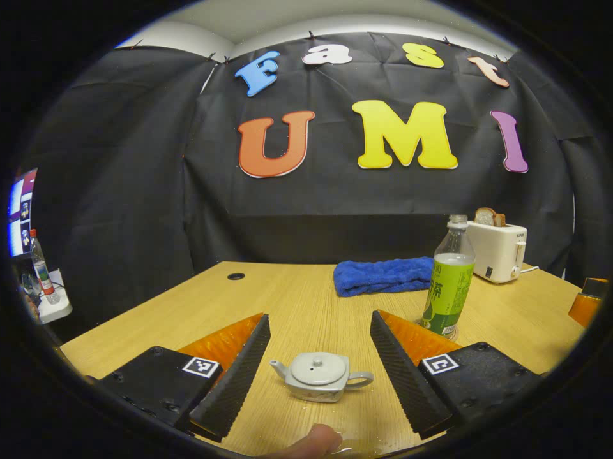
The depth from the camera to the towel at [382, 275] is 0.41 m.
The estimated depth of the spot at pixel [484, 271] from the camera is 0.35 m.
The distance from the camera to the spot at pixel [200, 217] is 0.76 m.
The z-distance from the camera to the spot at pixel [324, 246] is 0.64 m.
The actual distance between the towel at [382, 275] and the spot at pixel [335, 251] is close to 0.23 m.
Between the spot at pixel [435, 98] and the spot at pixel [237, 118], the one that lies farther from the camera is the spot at pixel [237, 118].
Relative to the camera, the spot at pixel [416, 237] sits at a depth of 0.56 m.
